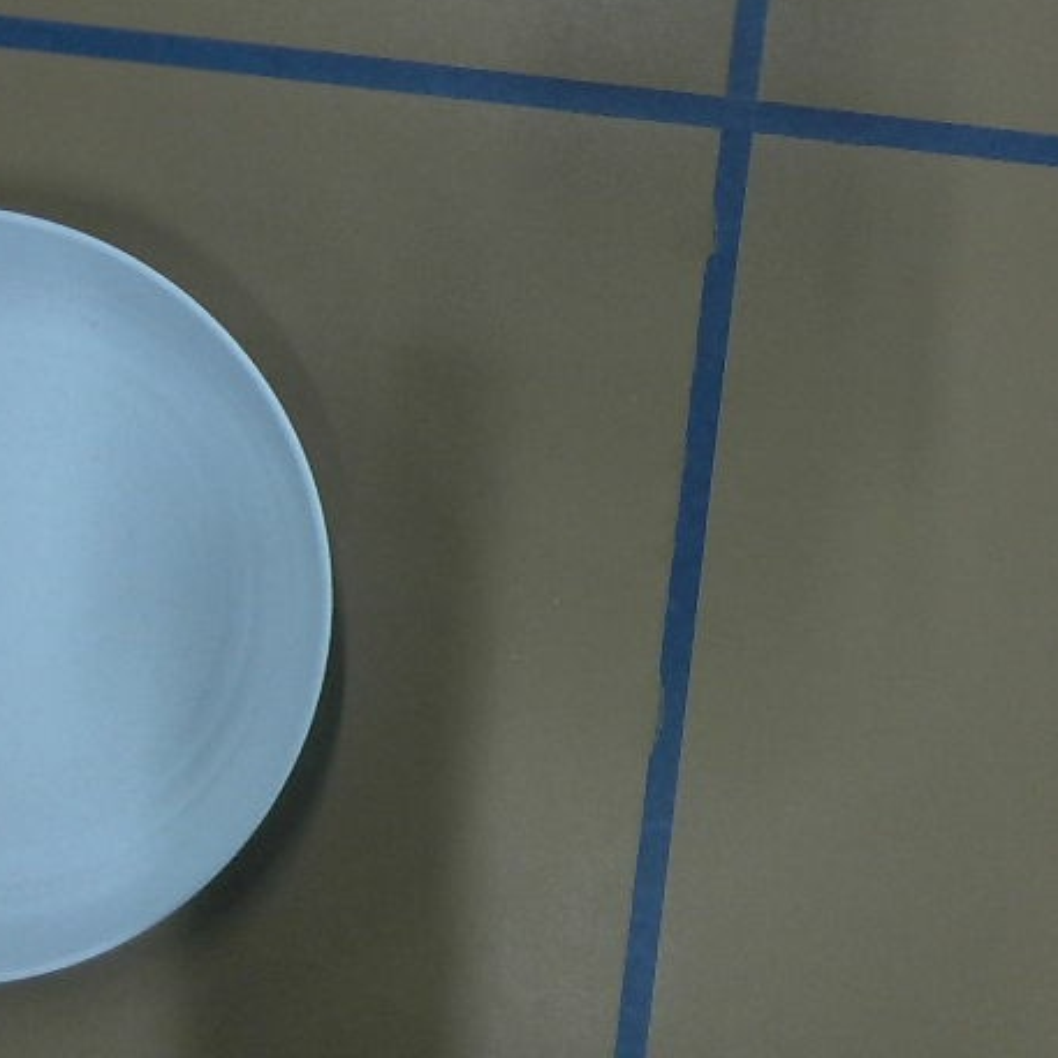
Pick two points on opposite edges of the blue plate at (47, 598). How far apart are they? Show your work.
Physical size ≈ 21.3 cm
Opposite edges: (96, 239), (96, 954)
Size in pixels = 954 - 239 = 715 px
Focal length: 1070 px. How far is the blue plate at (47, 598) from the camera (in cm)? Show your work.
Distance = focal length × physical size / size in pixels = 1070 × 21.3 / 715 = 31.9 cm
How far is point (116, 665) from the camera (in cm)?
33.7
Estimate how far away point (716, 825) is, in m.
0.343
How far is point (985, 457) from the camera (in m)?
0.342
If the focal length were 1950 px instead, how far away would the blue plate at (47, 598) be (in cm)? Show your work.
Distance = focal length × physical size / size in pixels = 1950 × 21.3 / 715 = 58.1 cm
